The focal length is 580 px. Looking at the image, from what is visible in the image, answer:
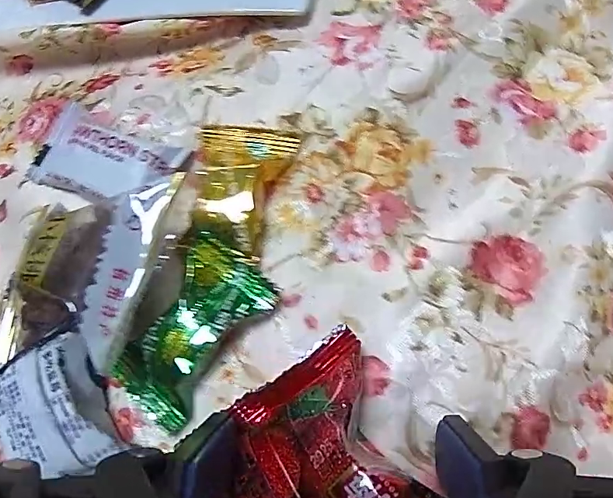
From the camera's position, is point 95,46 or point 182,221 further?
point 95,46

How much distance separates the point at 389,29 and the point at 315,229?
0.089 m

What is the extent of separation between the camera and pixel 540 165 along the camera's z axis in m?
0.188

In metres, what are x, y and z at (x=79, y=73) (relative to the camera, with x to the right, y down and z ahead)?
(-0.103, -0.080, 0.242)

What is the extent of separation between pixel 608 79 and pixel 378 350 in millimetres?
139

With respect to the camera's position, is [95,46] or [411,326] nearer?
[411,326]

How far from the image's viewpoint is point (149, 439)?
170mm

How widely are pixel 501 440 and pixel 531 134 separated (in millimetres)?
109

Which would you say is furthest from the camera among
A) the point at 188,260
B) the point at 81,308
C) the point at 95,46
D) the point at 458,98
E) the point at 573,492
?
the point at 95,46

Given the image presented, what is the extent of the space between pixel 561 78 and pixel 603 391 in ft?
0.398

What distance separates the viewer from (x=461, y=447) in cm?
10.9

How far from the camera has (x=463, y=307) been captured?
0.567 ft

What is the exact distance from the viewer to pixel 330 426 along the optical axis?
0.417ft

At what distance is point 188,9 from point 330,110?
0.080 m

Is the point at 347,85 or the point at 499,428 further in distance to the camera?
the point at 347,85

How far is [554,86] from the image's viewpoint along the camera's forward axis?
20.3cm

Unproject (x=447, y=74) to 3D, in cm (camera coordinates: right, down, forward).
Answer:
(5.2, -6.6, 20.6)

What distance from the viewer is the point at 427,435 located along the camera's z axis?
0.158 m

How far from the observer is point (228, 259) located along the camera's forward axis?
18.0 cm

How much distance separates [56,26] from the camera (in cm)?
22.5

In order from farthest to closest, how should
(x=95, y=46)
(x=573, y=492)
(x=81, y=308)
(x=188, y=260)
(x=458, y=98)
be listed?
(x=95, y=46), (x=458, y=98), (x=188, y=260), (x=81, y=308), (x=573, y=492)

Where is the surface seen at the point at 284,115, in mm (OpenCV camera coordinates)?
(-8, -48, 206)

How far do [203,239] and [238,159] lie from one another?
1.30 inches
